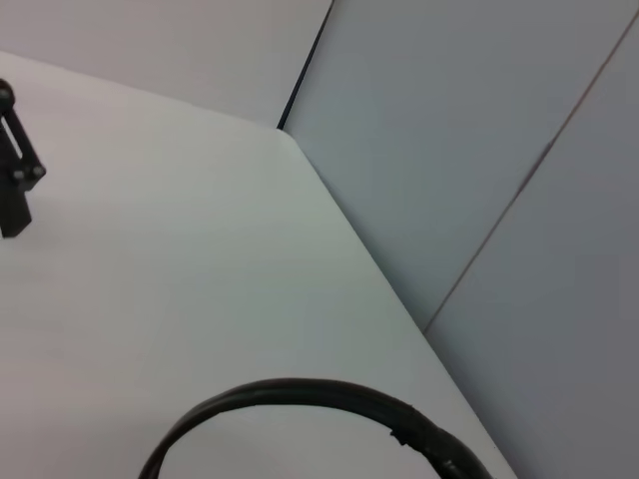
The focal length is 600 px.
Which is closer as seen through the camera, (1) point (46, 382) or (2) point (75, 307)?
(1) point (46, 382)

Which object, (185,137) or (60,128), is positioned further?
(185,137)

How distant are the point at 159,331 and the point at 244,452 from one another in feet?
0.34

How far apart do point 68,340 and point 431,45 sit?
437mm

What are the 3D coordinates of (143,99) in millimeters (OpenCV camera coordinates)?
(-217, -168, 720)

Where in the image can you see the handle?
(300,393)

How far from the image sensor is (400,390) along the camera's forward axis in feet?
1.56

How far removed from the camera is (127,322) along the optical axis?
0.41 meters

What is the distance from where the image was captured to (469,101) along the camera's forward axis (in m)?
0.56

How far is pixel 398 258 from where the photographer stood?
0.62 m

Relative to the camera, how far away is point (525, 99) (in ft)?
1.66

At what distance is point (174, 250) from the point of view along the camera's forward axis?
497 mm

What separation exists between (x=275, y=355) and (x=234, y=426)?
0.08 metres

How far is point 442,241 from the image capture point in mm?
569

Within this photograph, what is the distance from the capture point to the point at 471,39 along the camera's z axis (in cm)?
56.2

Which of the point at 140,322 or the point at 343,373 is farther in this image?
the point at 343,373

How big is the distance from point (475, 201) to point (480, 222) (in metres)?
0.02

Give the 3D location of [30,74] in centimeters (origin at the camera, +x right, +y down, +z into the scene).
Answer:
(-31.1, -17.6, 64.2)
